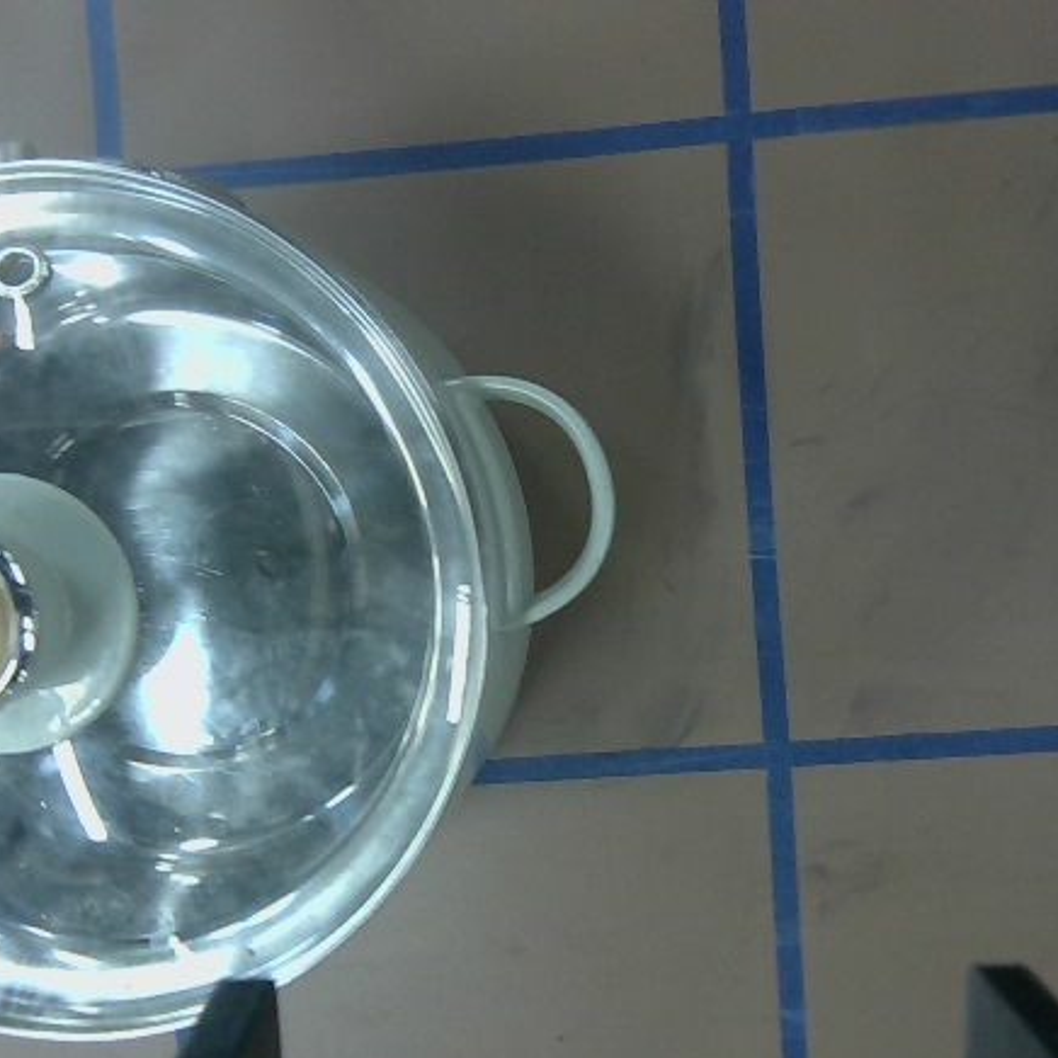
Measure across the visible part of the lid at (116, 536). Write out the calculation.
Physical size: about 24.1 cm
Opposite edges: (116, 168), (116, 1032)
Apparent size = 1032 - 168 = 864 px
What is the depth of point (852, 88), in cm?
41.4
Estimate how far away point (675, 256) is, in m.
0.422
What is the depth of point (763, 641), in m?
0.431
